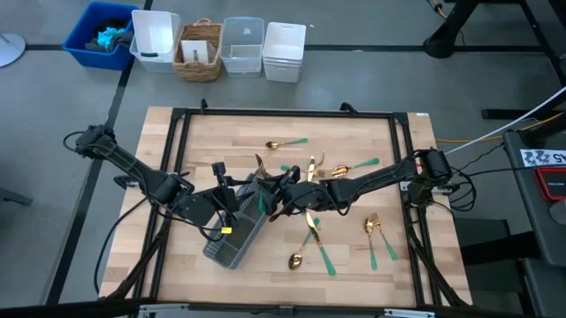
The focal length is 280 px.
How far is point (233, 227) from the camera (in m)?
0.743
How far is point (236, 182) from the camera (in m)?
0.760
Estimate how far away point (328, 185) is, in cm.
76.1
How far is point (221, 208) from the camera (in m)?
0.697
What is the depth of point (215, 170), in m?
0.741
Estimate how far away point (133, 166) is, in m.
0.669
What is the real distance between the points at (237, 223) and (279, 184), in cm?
17.1
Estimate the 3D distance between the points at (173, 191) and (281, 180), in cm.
30.1
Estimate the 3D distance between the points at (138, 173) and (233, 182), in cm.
22.6
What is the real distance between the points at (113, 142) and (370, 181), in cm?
63.9
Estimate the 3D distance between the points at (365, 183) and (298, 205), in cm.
19.7
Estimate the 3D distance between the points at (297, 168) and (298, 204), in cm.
12.3
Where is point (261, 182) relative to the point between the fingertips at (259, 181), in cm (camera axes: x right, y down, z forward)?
0.7, 0.1, -1.7
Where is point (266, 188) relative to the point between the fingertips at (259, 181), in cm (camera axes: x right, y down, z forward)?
2.3, 1.9, -2.3
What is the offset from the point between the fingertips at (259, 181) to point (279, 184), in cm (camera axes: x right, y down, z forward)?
6.0, 0.6, -2.4
